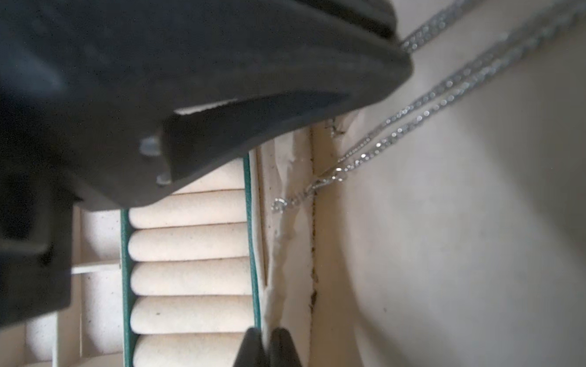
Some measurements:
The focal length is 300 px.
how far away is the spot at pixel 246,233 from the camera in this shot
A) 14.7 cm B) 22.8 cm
A
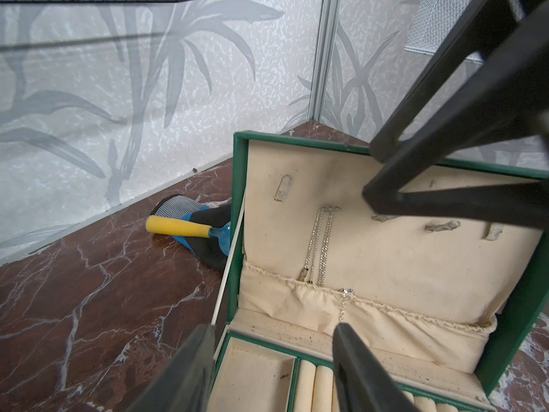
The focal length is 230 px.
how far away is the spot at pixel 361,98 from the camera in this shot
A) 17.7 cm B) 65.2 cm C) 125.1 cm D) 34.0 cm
B
